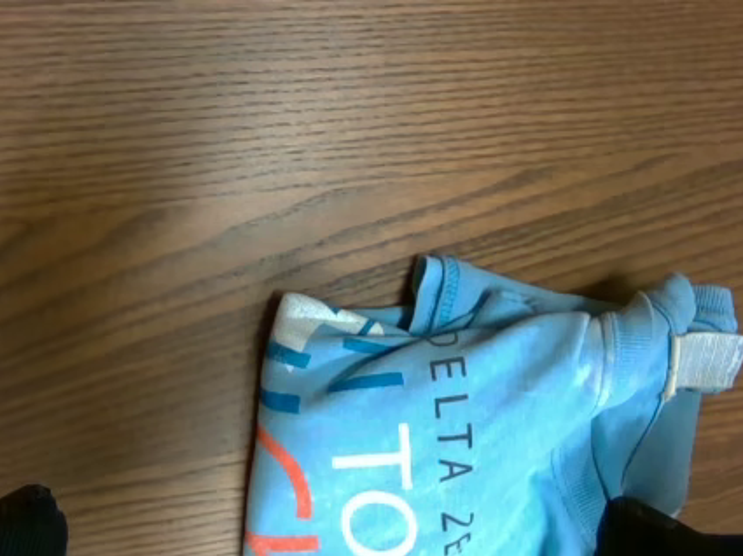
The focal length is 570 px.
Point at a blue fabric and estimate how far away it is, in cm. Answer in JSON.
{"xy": [465, 413], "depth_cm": 24.9}
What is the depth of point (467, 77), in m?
0.26
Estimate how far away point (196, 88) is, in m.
0.24
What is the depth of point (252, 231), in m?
0.26
